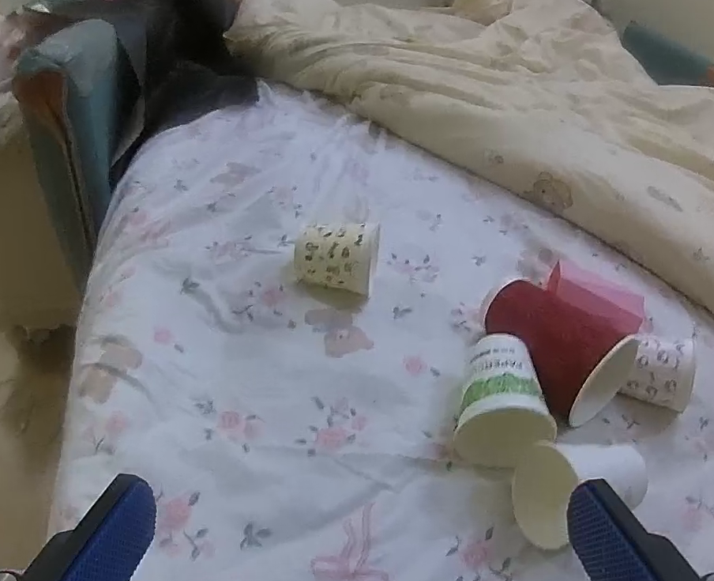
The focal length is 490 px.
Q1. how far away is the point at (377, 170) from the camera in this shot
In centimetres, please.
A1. Somewhere near 64.2 centimeters.

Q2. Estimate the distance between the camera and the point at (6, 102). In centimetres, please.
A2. The point at (6, 102) sits about 56.9 centimeters away.

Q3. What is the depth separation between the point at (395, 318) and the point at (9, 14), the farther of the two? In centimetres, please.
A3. Around 17.4 centimeters deeper.

